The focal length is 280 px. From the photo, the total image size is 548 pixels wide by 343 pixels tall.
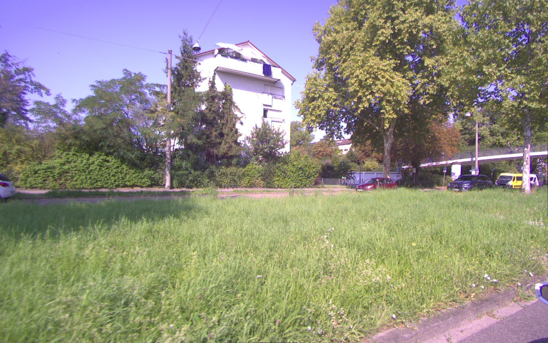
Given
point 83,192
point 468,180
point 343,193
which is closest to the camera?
point 343,193

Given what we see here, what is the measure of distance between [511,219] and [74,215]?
897 cm

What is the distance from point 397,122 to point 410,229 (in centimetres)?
3397

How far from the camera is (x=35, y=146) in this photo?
20.2 meters

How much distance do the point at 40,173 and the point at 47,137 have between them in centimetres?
281

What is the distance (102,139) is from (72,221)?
18.5 m

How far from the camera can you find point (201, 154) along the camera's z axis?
2552 centimetres

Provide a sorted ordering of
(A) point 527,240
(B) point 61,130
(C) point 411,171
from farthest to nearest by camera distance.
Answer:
(C) point 411,171 → (B) point 61,130 → (A) point 527,240

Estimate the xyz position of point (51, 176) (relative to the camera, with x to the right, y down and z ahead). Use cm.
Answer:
(-1588, 17, 1988)

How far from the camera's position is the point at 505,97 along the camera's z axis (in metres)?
16.2

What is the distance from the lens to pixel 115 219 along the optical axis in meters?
5.25

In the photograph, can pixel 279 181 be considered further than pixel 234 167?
Yes

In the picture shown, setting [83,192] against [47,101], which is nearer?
[83,192]

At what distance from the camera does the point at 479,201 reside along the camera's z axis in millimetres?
8681

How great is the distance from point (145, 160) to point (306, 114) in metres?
16.3

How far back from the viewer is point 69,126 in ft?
64.3

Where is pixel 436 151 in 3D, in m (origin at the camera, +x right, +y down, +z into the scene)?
(25.12, -3.29, 44.08)

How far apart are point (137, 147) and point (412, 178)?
124 feet

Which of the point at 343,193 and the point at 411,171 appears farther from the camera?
the point at 411,171

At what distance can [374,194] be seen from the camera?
10903 mm

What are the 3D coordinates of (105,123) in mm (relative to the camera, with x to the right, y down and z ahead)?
(-12452, -3522, 20462)

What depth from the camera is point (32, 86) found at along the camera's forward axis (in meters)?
23.7

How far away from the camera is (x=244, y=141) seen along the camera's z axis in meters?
28.1
